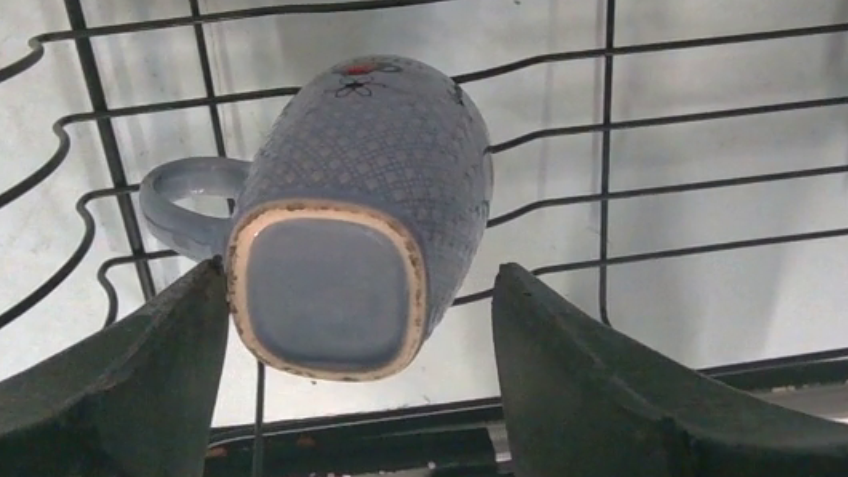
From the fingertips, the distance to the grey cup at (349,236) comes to 2.0 cm.
